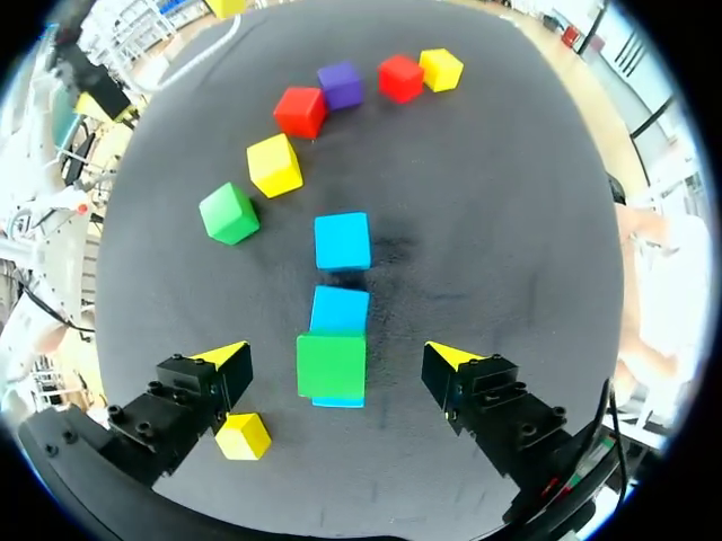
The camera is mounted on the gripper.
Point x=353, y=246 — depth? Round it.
Approx. 5 inches

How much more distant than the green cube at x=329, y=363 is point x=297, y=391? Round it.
Approx. 2 inches

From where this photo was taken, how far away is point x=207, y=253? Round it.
Approx. 7 inches

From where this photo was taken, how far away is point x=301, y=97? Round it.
Approx. 6 inches

